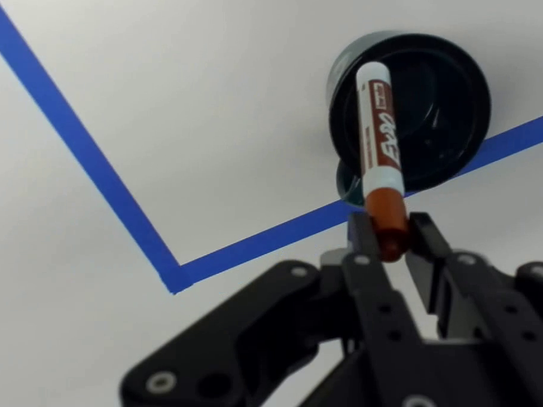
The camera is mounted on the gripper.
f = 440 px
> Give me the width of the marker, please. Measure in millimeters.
18 millimetres
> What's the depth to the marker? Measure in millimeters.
214 millimetres
